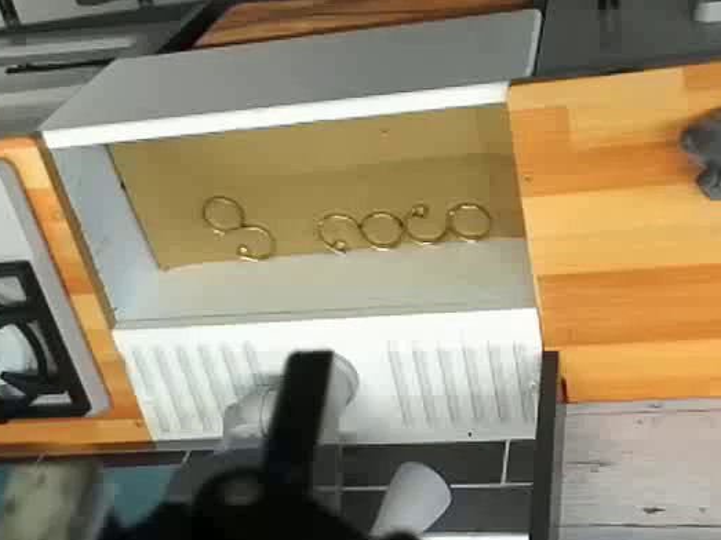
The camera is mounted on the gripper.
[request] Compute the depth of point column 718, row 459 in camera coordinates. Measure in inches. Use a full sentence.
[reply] The distance from the camera to point column 718, row 459 is 24.7 in.
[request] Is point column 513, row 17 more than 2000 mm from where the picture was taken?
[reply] Nope.
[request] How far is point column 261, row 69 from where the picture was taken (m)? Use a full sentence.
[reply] Point column 261, row 69 has a depth from the camera of 0.741 m.
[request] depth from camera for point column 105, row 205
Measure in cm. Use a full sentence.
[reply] The depth of point column 105, row 205 is 79.8 cm.
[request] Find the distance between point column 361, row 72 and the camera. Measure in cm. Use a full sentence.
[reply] The distance from the camera to point column 361, row 72 is 69.0 cm.
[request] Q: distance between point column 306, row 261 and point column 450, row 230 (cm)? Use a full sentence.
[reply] Measured point to point, point column 306, row 261 and point column 450, row 230 are 12.0 cm apart.
